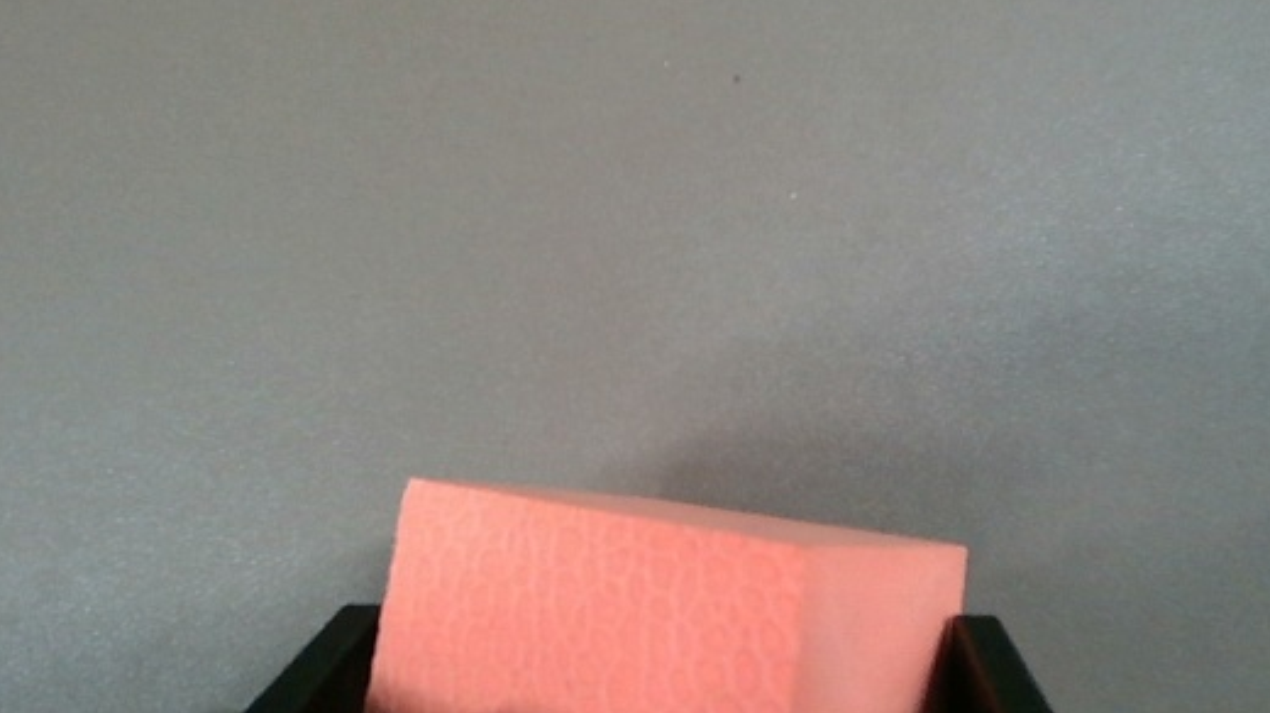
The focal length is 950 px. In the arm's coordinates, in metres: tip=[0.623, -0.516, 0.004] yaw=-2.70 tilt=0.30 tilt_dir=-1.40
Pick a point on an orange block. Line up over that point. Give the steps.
Orange block: pixel (628, 684)
Spot straight below the gripper: (671, 661)
Gap right in the picture ≈ -0.005 m
Gap up in the picture ≈ 0.008 m, after correcting for the viewing angle (in raw pixels, the point is below the landing spot)
Picture right, in the arm's axes = (cos(yaw), sin(yaw)) = (cos(-2.70), sin(-2.70)) = (-0.904, -0.427)
Picture up, in the arm's axes = (-sin(yaw), cos(yaw)) = (0.427, -0.904)
Move = gap right × picture right + gap up × picture up = -0.005 × (-0.904, -0.427) + 0.008 × (0.427, -0.904) = (0.008, -0.005) m
Goal = tip + move = (0.623, -0.516) + (0.008, -0.005) = (0.631, -0.521) m
Length of the move = √(0.008² + (-0.005)²) = 0.009 m
Already lined up (within 0.02 m)? 0.009 < 0.02, so yes
